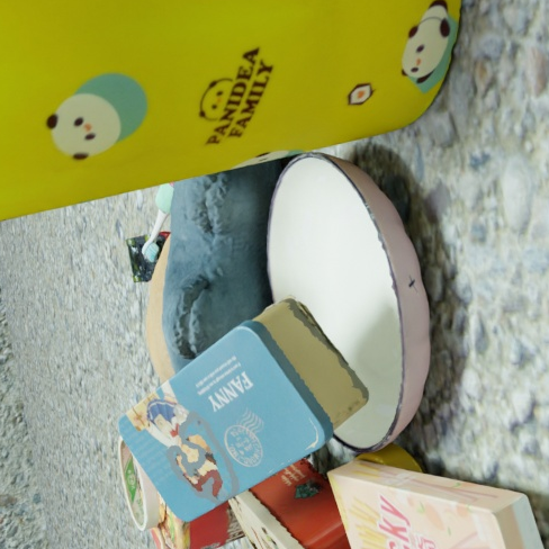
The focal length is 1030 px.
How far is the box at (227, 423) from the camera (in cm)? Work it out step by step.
Endpoints: (154, 488), (337, 348)
Physical size: about 14.4 cm
Size in the image = sqrt((337 - 154)^2 + (488 - 348)^2) = 230 px
Distance from the camera = focal length * physical size / size in the image = 1030 * 14.4 / 230 = 64.5 cm
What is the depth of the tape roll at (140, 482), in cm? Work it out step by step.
Endpoints: (121, 439), (146, 530)
Physical size: about 8.3 cm
Size in the image = sqrt((146 - 121)^2 + (530 - 439)^2) = 94 px
Distance from the camera = focal length * physical size / size in the image = 1030 * 8.3 / 94 = 90.9 cm
